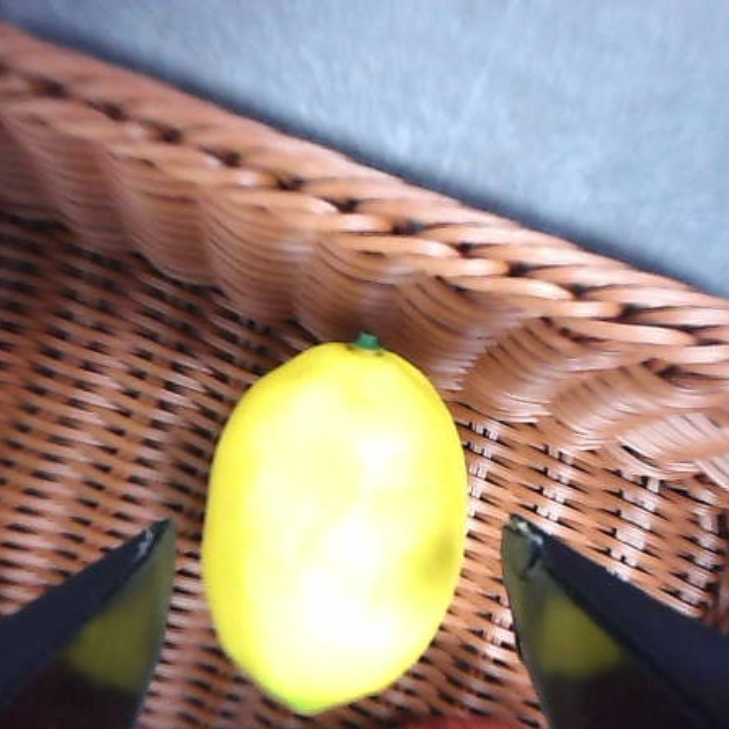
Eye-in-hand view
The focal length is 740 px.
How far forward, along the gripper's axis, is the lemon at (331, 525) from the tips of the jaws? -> 8 mm
